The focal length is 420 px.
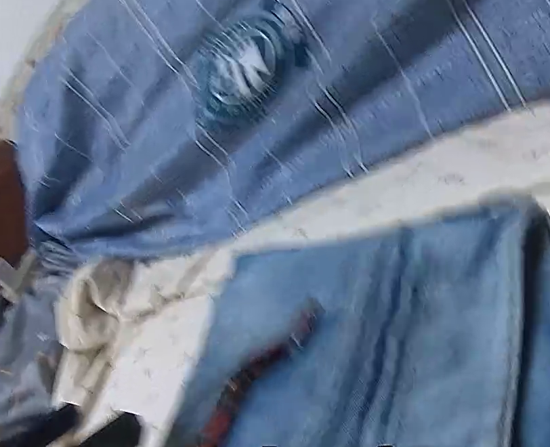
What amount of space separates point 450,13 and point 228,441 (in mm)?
367

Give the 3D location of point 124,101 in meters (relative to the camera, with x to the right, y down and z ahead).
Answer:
(-0.211, -0.183, 0.551)

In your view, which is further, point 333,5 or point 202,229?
point 202,229

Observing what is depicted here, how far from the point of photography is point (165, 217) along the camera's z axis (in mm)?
548

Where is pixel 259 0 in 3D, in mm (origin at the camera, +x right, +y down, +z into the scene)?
(-23, -252, 416)

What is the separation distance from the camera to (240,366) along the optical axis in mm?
183

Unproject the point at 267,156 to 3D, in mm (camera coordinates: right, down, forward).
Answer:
(-8, -71, 439)

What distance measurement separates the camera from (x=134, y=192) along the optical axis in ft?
1.698

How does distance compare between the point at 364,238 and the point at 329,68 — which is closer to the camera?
the point at 364,238

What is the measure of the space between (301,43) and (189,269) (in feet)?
0.941

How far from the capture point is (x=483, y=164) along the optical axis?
0.901 feet

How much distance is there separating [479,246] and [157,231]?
48.1 cm

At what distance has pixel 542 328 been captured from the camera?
13.3 cm

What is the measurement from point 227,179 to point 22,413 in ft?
1.349

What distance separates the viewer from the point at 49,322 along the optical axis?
23.23 inches

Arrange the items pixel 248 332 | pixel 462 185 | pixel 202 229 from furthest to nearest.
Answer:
pixel 202 229 > pixel 462 185 > pixel 248 332

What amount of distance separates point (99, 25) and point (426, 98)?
0.453 meters

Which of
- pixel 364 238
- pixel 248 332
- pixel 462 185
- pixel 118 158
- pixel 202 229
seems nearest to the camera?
pixel 364 238

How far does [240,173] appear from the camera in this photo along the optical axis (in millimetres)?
469

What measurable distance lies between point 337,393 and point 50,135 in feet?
2.099

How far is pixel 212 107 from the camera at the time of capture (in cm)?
45.3

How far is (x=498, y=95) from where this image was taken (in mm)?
301

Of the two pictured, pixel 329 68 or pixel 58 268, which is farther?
pixel 58 268
